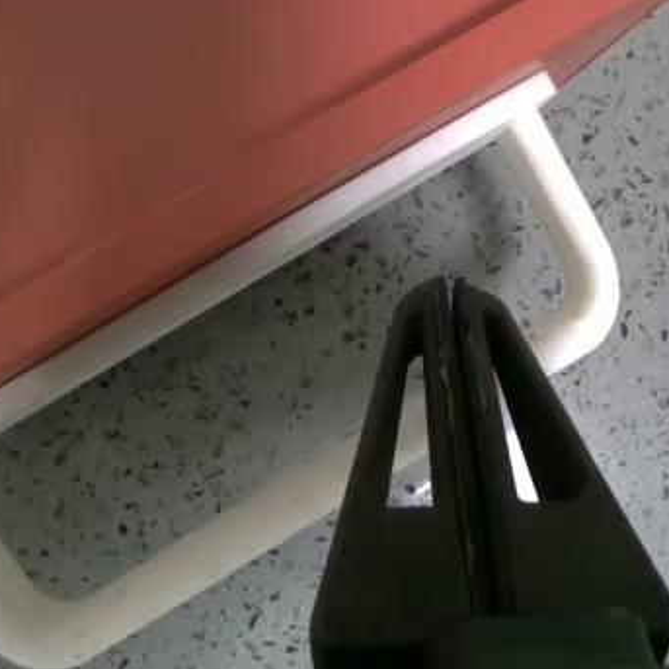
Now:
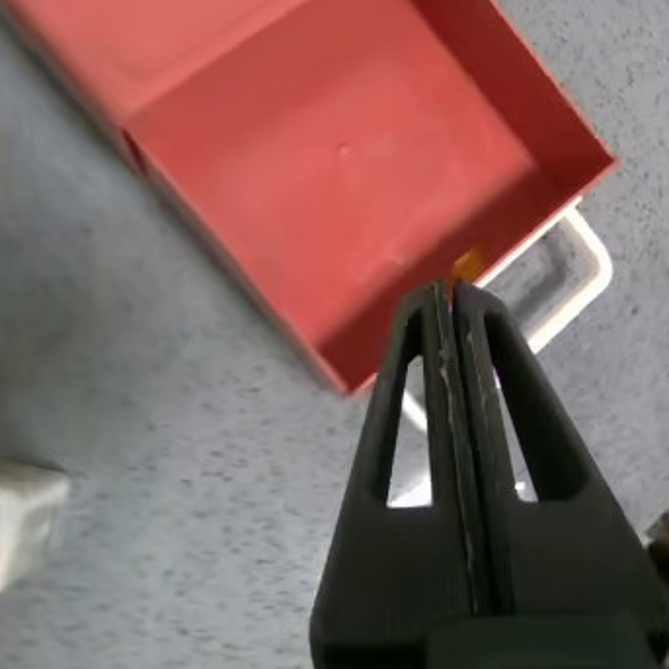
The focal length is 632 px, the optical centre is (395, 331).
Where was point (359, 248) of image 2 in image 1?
hidden
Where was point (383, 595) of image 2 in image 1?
on the gripper
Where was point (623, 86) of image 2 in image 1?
out of view
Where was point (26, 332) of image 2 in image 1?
out of view
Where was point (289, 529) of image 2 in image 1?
out of view
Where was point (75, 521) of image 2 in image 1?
out of view
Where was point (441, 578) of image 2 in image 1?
on the gripper
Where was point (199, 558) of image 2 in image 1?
out of view
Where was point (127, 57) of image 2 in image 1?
out of view
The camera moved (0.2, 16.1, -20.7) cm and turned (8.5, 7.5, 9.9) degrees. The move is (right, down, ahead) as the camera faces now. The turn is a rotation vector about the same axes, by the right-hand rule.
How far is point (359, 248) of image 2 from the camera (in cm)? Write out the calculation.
In image 1: hidden, so can't triangulate
Estimated depth ≈ 36.2 cm
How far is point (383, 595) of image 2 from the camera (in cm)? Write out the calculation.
In image 1: it moves with the camera, so can't triangulate
Estimated depth ≈ 7.1 cm
